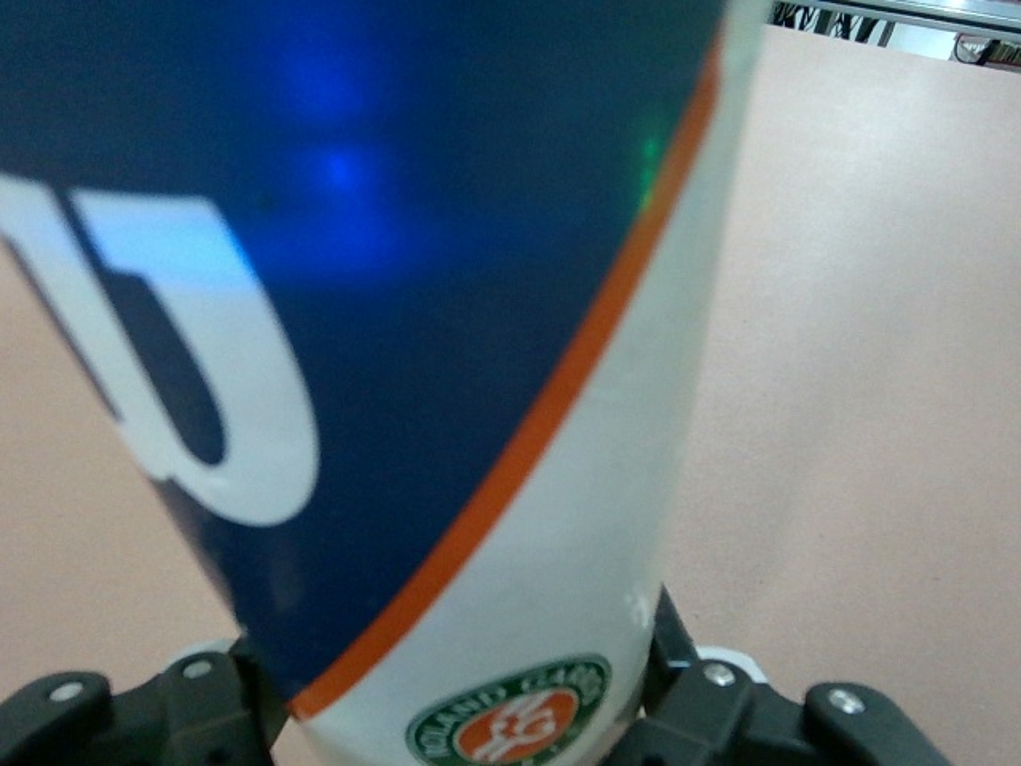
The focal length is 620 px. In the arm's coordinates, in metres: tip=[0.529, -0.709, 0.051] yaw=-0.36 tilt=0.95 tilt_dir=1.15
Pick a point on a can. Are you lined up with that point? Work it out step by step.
Can: pixel (399, 319)
Going straight down, the gripper lands at: (474, 704)
Error right in the picture ≈ -0.010 m
Error up in the picture ≈ -0.027 m (measured parallel to the ground, though from here the point appears above the landing spot)
Picture right, in the arm's axes = (cos(yaw), sin(yaw)) = (cos(-0.36), sin(-0.36)) = (0.936, -0.352)
Picture up, in the arm's axes = (-sin(yaw), cos(yaw)) = (0.352, 0.936)
Move = error right × picture right + error up × picture up = -0.010 × (0.936, -0.352) + (-0.027) × (0.352, 0.936) = (-0.019, -0.022) m
Goal = tip + move = (0.529, -0.709) + (-0.019, -0.022) = (0.510, -0.731) m
Distance to move = √((-0.019)² + (-0.022)²) = 0.029 m
Lined up (within 0.02 m)? 0.029 ≥ 0.02, so no
